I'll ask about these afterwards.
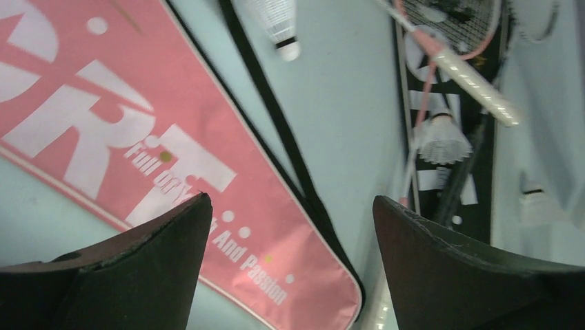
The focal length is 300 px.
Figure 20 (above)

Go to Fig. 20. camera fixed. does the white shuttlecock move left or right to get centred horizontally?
left
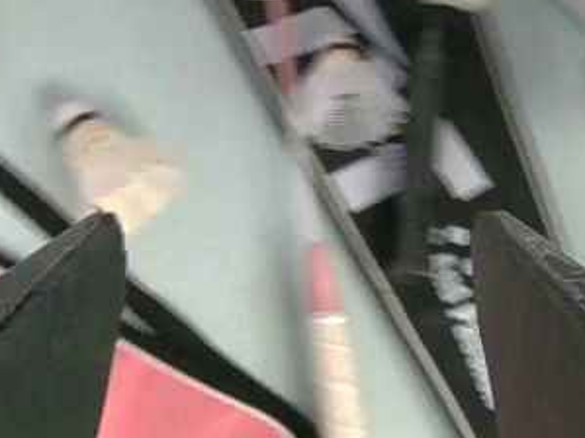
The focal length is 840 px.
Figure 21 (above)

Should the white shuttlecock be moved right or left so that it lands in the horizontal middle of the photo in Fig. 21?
right
